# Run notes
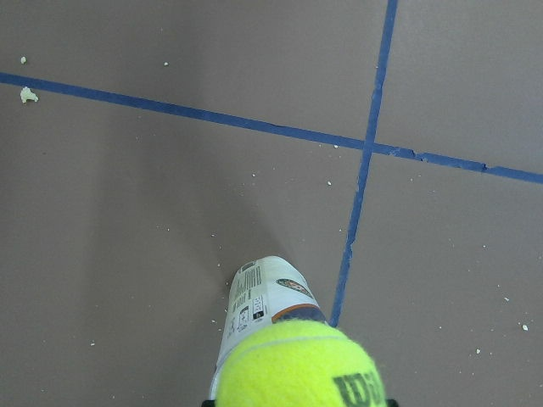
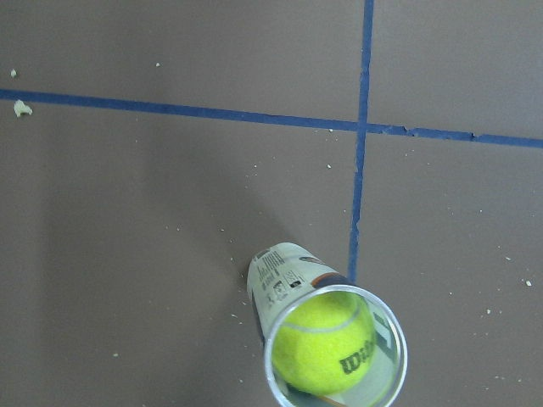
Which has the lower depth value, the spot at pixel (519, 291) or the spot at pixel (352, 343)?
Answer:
the spot at pixel (352, 343)
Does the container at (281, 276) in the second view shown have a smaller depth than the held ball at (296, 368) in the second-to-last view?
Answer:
no
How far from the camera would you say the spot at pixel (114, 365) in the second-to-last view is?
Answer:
roughly 0.406 m
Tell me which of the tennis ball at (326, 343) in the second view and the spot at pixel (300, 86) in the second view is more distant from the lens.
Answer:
the spot at pixel (300, 86) in the second view
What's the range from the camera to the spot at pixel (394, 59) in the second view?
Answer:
roughly 0.417 m
